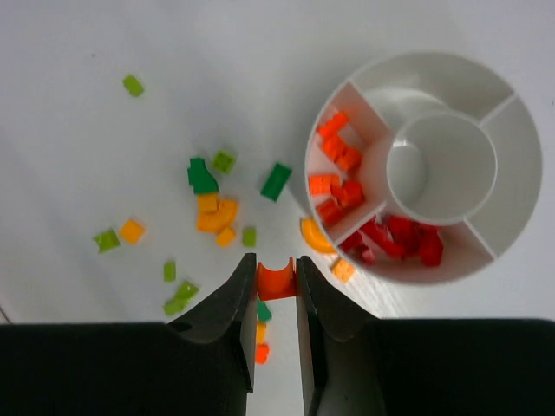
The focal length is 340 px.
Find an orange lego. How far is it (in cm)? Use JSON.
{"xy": [321, 184], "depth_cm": 26.5}
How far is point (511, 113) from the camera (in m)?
0.21
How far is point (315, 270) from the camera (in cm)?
12.0
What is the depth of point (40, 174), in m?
0.31
